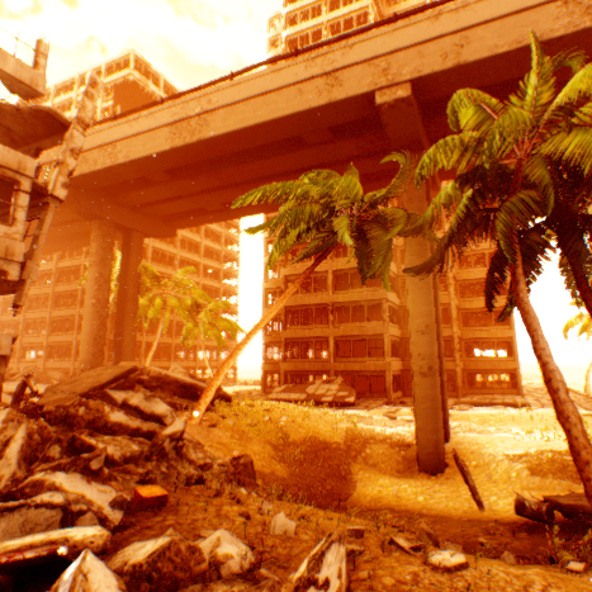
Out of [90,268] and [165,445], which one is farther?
[90,268]

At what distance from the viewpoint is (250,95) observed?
21.6 metres

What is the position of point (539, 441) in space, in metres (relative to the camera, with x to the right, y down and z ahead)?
(11.90, 7.07, 19.77)

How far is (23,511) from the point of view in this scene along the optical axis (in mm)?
5379

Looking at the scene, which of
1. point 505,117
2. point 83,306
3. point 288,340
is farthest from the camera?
point 83,306

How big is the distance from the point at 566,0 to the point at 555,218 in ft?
34.5

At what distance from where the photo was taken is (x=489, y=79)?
1797 cm

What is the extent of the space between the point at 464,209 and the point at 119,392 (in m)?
12.3

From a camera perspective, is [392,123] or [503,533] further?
[392,123]

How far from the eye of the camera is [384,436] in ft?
71.6

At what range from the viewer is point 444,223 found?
1505 inches

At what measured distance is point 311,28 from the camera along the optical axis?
42.5m

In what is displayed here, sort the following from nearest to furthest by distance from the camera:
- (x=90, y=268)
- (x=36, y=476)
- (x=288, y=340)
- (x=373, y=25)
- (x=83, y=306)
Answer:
1. (x=36, y=476)
2. (x=373, y=25)
3. (x=90, y=268)
4. (x=288, y=340)
5. (x=83, y=306)

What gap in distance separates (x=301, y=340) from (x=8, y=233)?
88.6 ft

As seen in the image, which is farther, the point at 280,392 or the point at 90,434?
the point at 280,392

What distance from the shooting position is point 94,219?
31.9m

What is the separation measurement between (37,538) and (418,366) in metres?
17.5

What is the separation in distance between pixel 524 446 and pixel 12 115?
25854 mm

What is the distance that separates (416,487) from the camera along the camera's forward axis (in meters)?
16.9

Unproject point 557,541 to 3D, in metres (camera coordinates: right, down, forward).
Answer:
(4.40, 4.12, 6.87)

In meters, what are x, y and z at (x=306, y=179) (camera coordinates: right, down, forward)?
(0.30, -3.33, 11.39)

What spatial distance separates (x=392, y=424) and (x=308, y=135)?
706 inches

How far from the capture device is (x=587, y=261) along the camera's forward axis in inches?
383
